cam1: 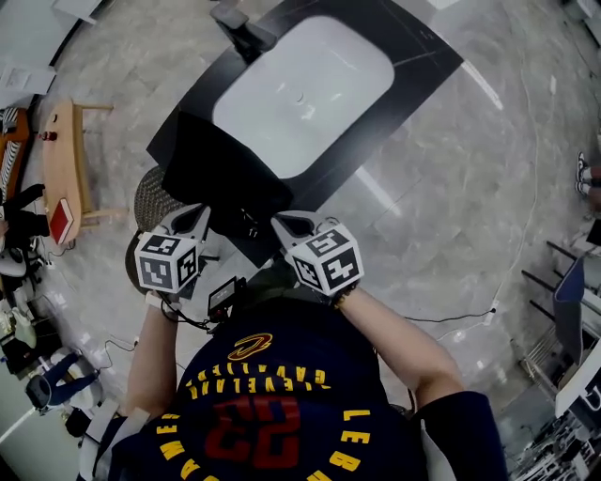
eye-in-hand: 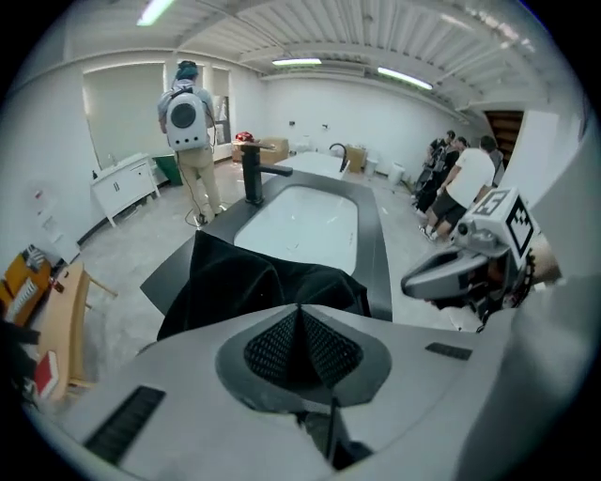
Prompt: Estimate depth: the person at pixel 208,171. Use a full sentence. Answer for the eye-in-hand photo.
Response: The camera sees the person at pixel 208,171 at a depth of 120 cm.

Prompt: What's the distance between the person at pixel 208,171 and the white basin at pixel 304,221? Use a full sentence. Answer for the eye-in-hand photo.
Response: The distance of the person at pixel 208,171 from the white basin at pixel 304,221 is about 133 cm.

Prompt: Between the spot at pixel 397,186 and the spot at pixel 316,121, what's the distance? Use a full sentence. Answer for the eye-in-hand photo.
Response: The direct distance between the spot at pixel 397,186 and the spot at pixel 316,121 works out to 318 cm.

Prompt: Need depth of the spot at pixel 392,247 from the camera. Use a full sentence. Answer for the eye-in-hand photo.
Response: The scene depth at the spot at pixel 392,247 is 156 cm.

